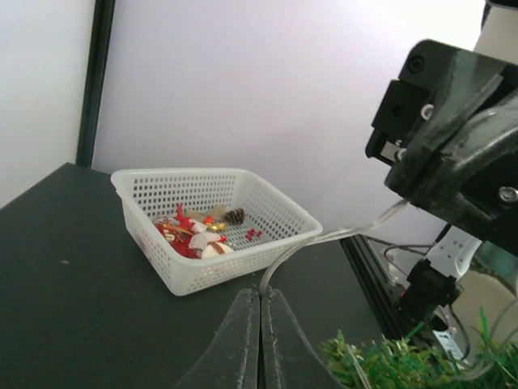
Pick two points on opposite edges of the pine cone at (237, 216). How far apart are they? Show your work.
Actual size ≈ 4.9 cm
Edge pixels: (223, 216), (245, 216)
Size in pixels = 245 − 223 = 22 px
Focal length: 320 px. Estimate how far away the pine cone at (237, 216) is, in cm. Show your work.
Depth = focal length × actual size ÷ size in pixels = 320 × 4.9 ÷ 22 = 71.3 cm
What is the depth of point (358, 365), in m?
0.166
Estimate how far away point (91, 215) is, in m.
0.591
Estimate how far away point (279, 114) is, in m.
0.779
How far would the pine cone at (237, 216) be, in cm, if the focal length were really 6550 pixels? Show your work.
Depth = focal length × actual size ÷ size in pixels = 6550 × 4.9 ÷ 22 = 1458.9 cm
